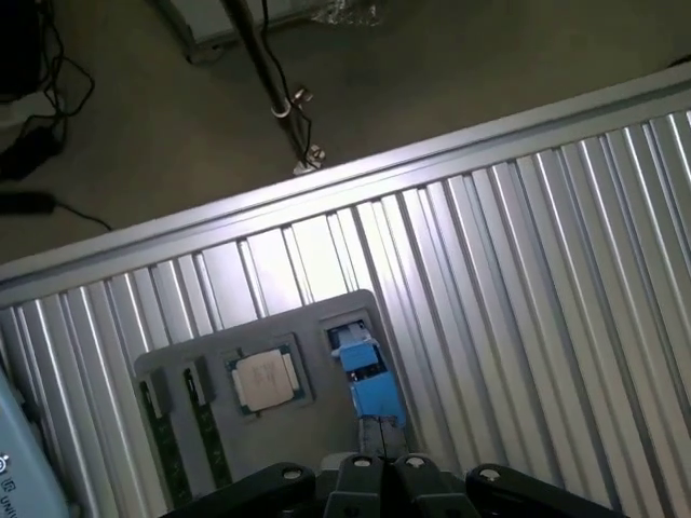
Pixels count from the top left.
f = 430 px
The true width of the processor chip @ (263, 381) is 4.9 centimeters.
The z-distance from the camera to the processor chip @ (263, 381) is 33.1 centimeters.
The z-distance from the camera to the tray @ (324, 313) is 34.8 centimeters.
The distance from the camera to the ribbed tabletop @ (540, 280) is 35.4 centimeters.
